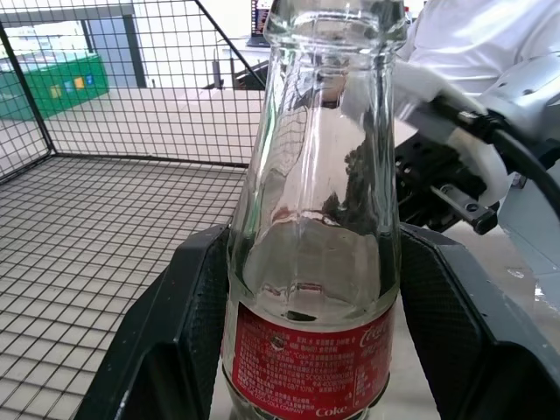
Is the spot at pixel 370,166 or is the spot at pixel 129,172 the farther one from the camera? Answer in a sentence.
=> In this photo, of the spot at pixel 370,166 and the spot at pixel 129,172, the more distant one is the spot at pixel 129,172.
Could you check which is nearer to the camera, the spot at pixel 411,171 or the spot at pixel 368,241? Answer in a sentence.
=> Of the two, the spot at pixel 411,171 and the spot at pixel 368,241, the one nearest the camera is the spot at pixel 368,241.
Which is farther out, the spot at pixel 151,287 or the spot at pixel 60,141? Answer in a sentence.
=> Comparing how far the spot at pixel 151,287 and the spot at pixel 60,141 are from the camera, the farther is the spot at pixel 60,141.
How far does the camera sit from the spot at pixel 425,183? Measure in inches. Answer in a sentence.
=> Measured from the camera, the spot at pixel 425,183 is 7.3 in away.
